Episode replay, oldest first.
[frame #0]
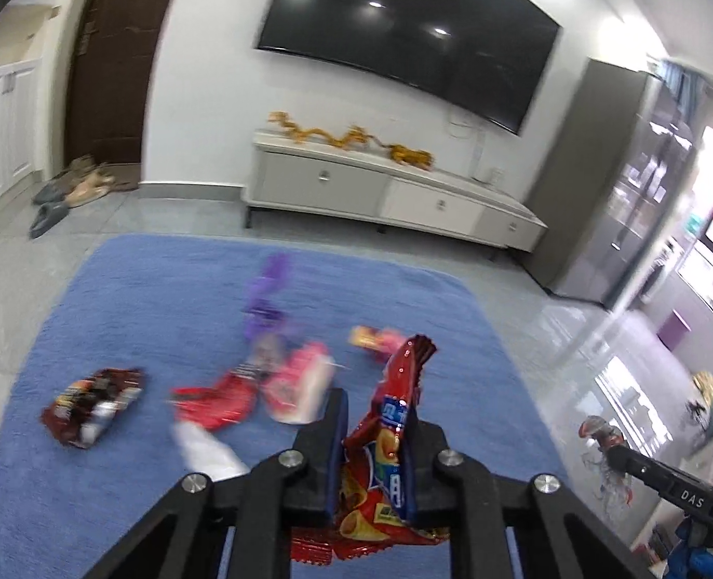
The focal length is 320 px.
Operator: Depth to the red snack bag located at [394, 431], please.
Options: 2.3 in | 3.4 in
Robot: 3.4 in
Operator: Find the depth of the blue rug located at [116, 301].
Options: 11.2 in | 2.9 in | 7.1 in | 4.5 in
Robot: 11.2 in
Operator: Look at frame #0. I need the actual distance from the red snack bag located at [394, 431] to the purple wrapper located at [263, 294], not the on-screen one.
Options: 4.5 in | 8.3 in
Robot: 8.3 in
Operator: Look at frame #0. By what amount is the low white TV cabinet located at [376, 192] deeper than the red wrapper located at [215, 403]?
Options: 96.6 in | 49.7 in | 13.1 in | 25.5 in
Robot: 49.7 in
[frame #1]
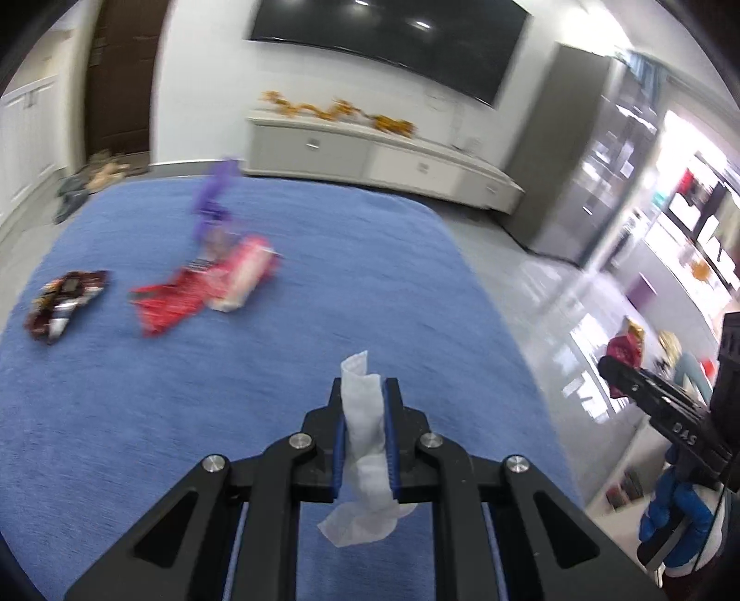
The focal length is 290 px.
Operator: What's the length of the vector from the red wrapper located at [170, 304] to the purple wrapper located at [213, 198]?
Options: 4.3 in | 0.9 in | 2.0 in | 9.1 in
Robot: 4.3 in
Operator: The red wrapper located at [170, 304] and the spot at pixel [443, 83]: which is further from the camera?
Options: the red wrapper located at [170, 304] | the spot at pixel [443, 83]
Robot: the spot at pixel [443, 83]
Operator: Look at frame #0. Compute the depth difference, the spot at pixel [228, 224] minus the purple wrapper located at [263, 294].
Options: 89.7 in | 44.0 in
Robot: 44.0 in
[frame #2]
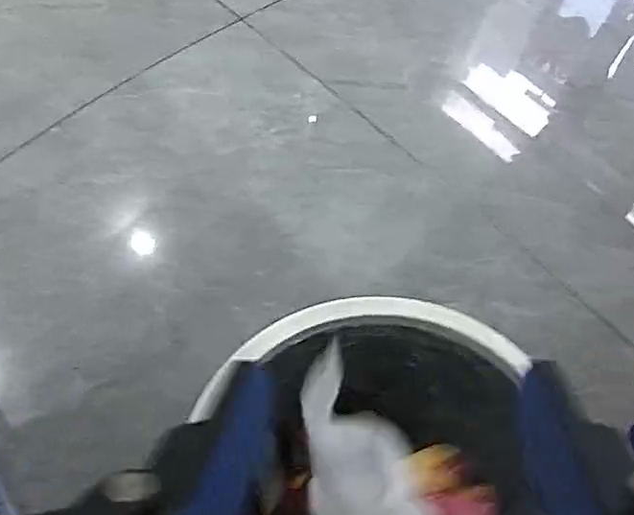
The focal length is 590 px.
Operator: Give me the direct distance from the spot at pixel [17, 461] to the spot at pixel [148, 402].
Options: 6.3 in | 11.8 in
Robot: 6.3 in
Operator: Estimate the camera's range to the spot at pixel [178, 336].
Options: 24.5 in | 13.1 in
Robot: 24.5 in
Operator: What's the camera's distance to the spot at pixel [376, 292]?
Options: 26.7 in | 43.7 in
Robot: 26.7 in
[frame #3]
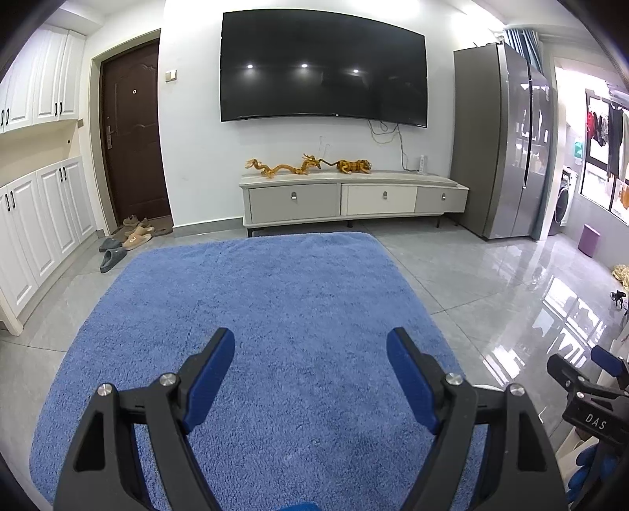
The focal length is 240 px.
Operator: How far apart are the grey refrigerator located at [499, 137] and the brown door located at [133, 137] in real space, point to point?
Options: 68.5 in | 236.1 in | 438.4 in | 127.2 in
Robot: 127.2 in
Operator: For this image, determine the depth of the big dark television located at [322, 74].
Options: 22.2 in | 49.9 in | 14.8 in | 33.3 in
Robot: 49.9 in
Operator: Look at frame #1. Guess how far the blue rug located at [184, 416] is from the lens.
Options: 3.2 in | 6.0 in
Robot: 6.0 in
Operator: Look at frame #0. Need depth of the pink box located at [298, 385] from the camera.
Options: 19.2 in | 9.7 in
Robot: 9.7 in
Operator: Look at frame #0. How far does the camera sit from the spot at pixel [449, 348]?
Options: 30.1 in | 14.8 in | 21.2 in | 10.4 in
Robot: 14.8 in
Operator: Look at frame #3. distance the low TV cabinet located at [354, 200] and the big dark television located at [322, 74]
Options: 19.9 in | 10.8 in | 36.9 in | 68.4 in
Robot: 36.9 in
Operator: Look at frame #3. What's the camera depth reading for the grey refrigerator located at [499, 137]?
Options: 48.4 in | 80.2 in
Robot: 48.4 in
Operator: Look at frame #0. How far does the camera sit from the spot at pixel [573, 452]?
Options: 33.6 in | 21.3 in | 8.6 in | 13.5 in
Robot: 33.6 in
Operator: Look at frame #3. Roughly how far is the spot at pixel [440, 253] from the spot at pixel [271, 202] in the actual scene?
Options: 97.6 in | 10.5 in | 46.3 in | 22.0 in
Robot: 46.3 in
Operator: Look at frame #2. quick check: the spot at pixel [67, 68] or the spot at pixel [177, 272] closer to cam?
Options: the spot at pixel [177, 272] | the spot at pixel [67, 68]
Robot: the spot at pixel [177, 272]
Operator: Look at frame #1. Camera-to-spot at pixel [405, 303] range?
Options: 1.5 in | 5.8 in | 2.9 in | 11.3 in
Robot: 11.3 in
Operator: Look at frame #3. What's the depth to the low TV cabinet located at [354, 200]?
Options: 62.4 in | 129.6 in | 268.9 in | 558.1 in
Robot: 62.4 in
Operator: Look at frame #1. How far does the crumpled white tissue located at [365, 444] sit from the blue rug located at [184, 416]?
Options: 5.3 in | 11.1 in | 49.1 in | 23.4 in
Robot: 5.3 in
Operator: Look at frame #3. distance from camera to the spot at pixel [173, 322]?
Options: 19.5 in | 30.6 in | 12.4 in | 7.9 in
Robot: 12.4 in
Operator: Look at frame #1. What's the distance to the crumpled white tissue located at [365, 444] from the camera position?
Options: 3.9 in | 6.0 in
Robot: 3.9 in
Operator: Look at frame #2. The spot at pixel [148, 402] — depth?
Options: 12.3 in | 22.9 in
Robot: 22.9 in
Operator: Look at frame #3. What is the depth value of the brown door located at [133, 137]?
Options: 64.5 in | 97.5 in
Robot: 64.5 in
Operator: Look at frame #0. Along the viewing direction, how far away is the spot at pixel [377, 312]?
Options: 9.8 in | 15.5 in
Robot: 15.5 in
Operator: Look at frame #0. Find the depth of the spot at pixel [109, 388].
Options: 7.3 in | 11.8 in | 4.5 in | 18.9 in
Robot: 7.3 in
